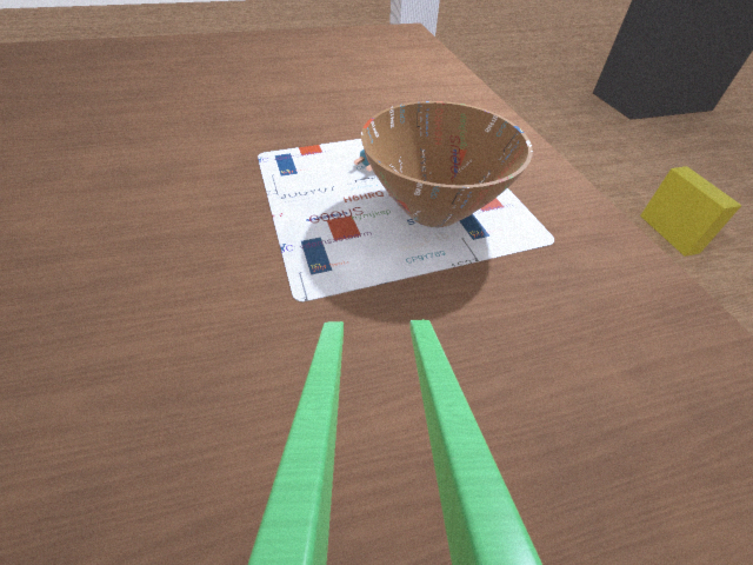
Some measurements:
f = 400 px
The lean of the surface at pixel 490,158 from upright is 30 deg.
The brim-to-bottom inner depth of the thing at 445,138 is 9.0 centimetres.
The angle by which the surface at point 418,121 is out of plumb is 24 deg.
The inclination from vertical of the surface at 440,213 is 33 deg.
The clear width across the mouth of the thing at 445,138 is 16.7 centimetres.
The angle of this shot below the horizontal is 48 deg.
